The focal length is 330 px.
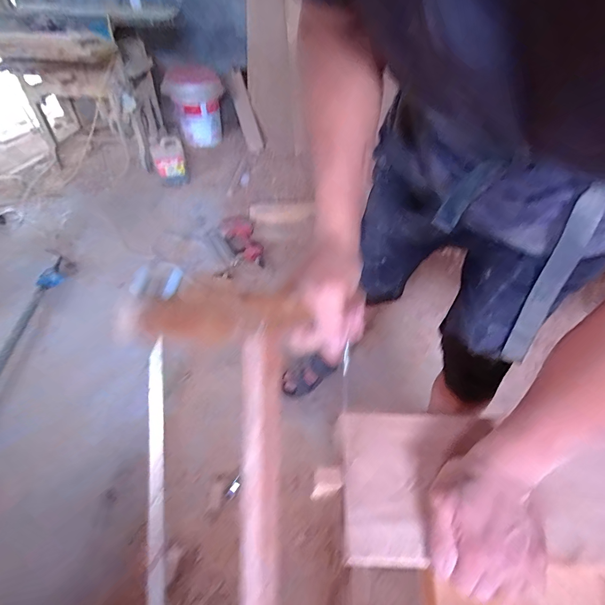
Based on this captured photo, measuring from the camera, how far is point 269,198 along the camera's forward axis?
1.83 meters

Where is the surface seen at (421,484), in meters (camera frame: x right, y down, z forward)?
(0.131, 0.200, 0.363)

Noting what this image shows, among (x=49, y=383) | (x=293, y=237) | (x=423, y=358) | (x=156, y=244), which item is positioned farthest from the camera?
(x=293, y=237)

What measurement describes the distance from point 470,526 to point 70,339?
1.18 meters

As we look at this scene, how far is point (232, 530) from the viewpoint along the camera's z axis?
0.81 meters

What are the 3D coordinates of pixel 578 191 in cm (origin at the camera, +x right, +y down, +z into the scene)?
(33.0, -13.2, 39.5)

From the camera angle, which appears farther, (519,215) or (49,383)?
(49,383)

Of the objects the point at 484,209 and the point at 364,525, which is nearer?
the point at 364,525

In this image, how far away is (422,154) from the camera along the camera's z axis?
1.645 ft

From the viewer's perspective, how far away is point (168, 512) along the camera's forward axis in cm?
82.3

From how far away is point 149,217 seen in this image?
5.270 ft

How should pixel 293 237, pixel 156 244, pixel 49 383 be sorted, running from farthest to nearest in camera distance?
pixel 293 237, pixel 156 244, pixel 49 383

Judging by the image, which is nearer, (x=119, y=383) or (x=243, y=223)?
(x=119, y=383)

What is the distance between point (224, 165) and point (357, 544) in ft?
6.77

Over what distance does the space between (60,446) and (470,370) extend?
100.6 centimetres

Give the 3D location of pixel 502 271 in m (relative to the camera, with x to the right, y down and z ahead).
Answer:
(0.308, -0.048, 0.508)

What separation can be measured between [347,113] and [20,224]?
164.5 cm

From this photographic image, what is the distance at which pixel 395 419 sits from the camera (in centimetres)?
40.2

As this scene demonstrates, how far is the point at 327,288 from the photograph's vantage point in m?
0.28

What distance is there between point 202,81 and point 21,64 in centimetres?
97.5

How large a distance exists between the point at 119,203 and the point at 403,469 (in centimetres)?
175.6

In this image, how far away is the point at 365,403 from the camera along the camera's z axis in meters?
1.18

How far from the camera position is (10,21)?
1.23 metres
